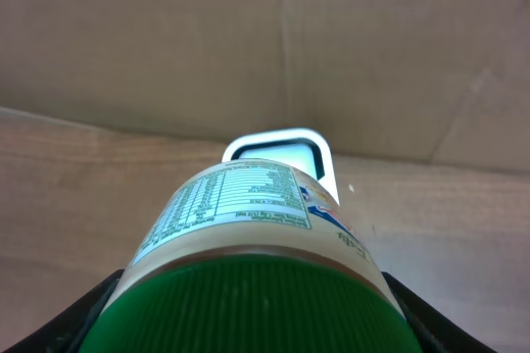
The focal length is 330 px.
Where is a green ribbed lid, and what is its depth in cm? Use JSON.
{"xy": [248, 302], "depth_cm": 5.7}
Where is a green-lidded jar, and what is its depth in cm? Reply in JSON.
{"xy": [253, 278], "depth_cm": 6.1}
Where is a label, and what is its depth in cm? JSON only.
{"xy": [248, 193], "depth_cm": 9.0}
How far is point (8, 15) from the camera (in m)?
0.291
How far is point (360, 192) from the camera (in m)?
0.331
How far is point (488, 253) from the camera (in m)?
0.287
